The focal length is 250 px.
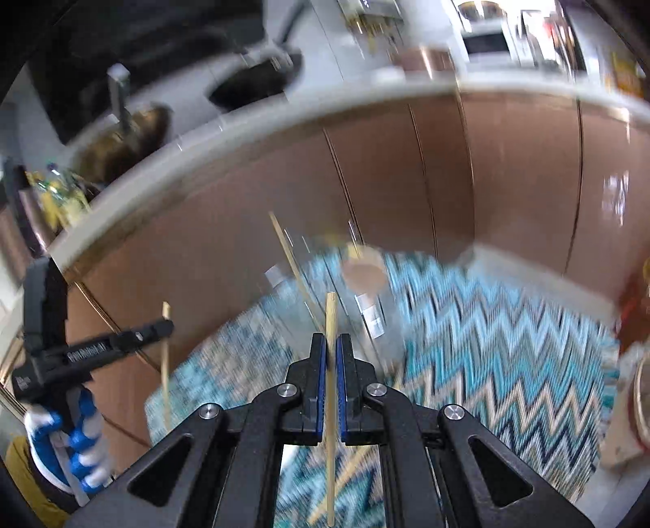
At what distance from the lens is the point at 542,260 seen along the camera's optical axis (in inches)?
29.06

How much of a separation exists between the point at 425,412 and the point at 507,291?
332 mm

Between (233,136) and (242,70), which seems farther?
(242,70)

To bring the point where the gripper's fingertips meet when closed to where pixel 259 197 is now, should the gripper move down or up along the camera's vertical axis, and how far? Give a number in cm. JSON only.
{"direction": "up", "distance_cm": 16.1}

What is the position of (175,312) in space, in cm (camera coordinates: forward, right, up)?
(35.1, -25.4, -5.9)

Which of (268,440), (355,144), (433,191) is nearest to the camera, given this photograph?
(268,440)

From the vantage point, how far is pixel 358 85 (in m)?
0.371

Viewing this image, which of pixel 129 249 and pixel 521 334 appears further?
pixel 129 249

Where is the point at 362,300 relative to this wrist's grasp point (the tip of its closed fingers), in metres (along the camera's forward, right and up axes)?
(0.100, 0.028, 0.014)

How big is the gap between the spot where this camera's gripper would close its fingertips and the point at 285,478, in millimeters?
205

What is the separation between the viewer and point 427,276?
0.389m

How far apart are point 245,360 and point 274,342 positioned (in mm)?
57

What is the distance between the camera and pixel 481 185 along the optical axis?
0.744 m

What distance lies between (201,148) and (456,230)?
2.417 feet

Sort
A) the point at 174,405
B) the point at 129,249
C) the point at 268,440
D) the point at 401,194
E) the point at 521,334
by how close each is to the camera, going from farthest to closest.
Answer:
the point at 401,194, the point at 174,405, the point at 129,249, the point at 521,334, the point at 268,440

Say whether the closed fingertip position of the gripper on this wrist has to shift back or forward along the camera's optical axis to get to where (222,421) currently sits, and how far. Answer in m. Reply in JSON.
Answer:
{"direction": "back", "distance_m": 0.068}

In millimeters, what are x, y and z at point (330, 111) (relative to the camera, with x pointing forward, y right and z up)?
(375, 0, 291)

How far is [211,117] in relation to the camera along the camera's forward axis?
70.0 cm

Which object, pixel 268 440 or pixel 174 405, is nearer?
pixel 268 440

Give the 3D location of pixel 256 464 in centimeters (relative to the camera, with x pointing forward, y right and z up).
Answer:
(4.6, -1.8, -4.5)

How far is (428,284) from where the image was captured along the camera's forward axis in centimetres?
37.4

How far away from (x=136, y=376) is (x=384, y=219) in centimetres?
60.5

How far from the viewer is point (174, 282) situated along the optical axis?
336 mm

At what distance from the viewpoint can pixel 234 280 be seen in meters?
0.393

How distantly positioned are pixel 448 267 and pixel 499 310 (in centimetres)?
12.2

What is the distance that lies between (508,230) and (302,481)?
1061 millimetres

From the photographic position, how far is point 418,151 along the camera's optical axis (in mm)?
521
